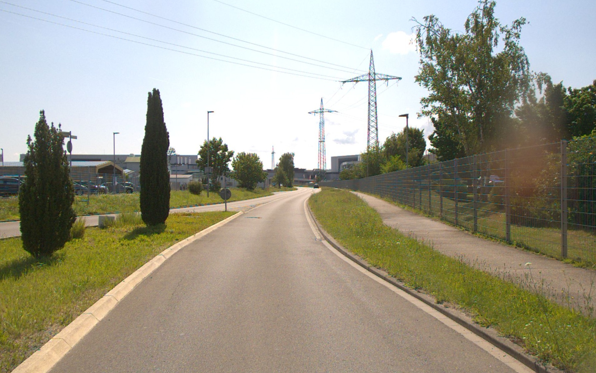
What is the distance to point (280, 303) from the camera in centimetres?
711

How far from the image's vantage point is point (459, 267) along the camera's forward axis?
8.48m

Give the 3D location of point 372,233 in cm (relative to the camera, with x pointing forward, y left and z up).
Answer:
(1386, -192, -115)

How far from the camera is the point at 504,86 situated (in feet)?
76.4

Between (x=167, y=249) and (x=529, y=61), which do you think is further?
(x=529, y=61)

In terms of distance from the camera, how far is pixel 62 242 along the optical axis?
33.5 feet

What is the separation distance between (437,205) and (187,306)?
50.9ft

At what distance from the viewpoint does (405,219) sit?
2108 cm

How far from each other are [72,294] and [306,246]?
7.31 metres

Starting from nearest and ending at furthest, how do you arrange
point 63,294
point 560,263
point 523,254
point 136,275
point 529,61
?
point 63,294 < point 136,275 < point 560,263 < point 523,254 < point 529,61

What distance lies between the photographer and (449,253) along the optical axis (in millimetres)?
11105

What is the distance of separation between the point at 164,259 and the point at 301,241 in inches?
191

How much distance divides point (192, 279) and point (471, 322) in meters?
4.76

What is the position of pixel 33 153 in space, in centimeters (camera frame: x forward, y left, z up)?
(992, 490, 58)

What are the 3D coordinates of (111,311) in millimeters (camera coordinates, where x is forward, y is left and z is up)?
(6442, 2233, -1432)

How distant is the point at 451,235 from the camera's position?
1457 centimetres

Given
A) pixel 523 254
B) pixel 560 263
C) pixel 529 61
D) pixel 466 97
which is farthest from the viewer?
pixel 466 97

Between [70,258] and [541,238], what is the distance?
10.1 metres

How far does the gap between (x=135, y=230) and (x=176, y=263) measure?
6.29 meters

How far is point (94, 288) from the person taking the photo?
7.65m

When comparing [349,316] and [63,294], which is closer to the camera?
[349,316]

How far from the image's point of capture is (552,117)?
38.8 m

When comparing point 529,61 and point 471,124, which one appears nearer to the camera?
point 529,61
